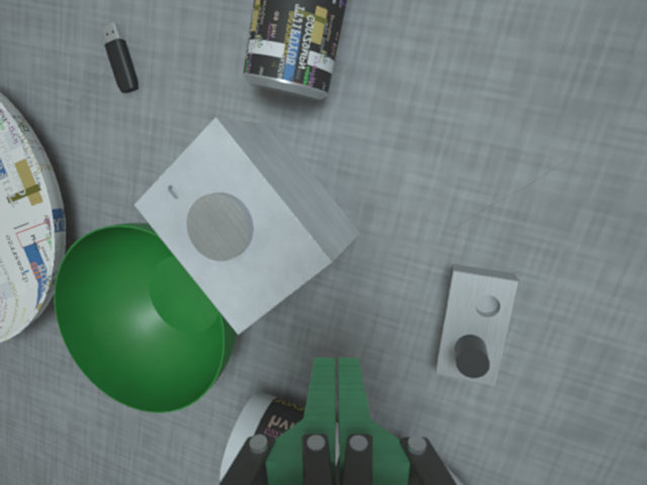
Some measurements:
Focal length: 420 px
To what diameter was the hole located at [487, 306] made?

1.5 cm

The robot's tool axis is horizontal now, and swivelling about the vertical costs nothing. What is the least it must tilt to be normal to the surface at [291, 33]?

72°

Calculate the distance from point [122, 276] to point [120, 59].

16.5 cm

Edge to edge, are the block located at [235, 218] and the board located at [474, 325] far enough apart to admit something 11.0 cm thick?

No

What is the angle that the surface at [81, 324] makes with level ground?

79°

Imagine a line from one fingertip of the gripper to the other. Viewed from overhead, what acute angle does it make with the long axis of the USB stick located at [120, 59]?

76°

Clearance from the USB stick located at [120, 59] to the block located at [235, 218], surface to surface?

9.0 cm

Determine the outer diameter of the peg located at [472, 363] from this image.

2.0 cm

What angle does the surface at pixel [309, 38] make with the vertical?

50°

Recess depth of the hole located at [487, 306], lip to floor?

0.8 cm

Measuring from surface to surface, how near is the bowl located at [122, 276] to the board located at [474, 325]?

13.9 cm

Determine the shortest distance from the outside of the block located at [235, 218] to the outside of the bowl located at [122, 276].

0.5 cm

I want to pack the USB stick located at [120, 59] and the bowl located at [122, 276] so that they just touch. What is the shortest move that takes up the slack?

10.1 cm

